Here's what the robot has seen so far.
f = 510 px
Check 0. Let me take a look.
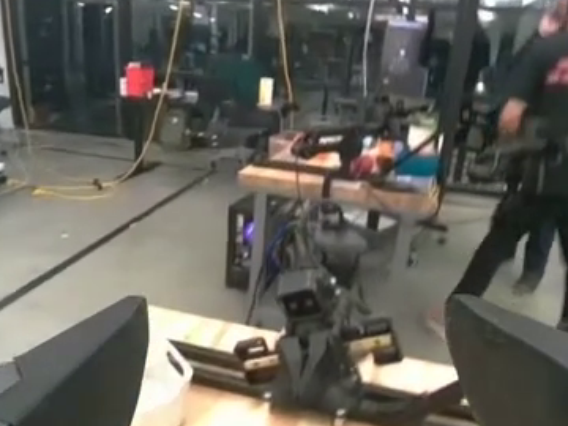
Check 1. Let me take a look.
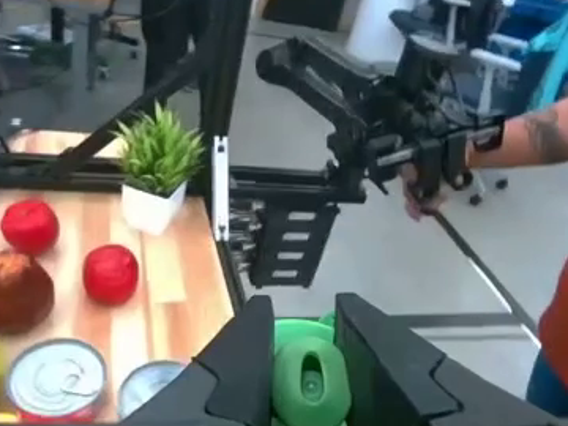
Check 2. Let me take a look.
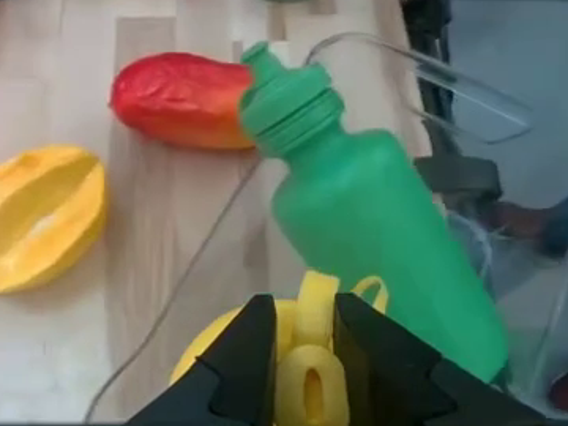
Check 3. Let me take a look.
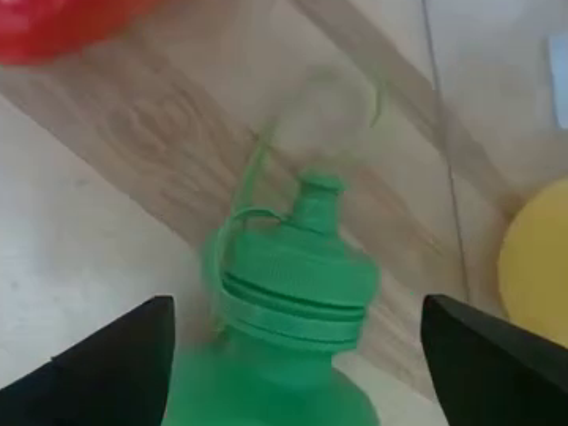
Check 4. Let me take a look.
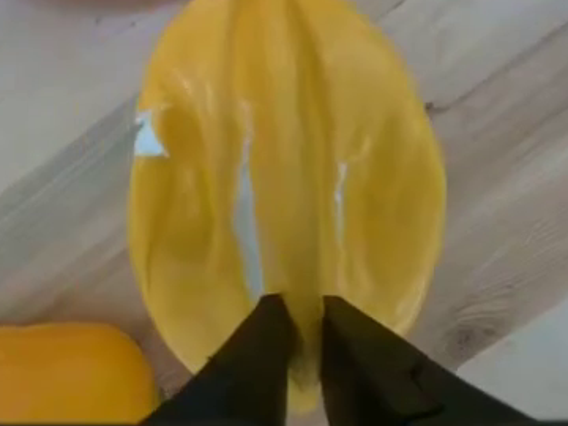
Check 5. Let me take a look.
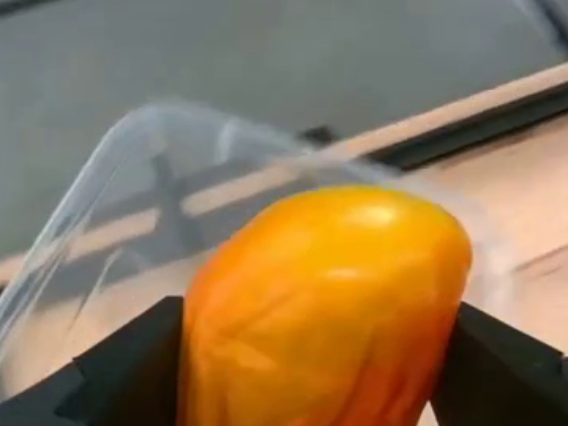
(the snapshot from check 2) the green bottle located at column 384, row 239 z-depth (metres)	0.24
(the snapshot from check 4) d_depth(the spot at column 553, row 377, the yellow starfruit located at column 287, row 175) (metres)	0.08
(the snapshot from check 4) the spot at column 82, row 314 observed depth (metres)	0.16
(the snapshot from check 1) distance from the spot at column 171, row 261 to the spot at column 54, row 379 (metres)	0.24
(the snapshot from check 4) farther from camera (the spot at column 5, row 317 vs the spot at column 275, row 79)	spot at column 5, row 317
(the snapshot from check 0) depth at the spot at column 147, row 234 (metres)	3.63
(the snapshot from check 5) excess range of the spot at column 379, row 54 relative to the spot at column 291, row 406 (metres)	1.56
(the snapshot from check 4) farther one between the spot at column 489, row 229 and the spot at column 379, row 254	spot at column 489, row 229
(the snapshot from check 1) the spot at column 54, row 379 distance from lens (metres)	0.44
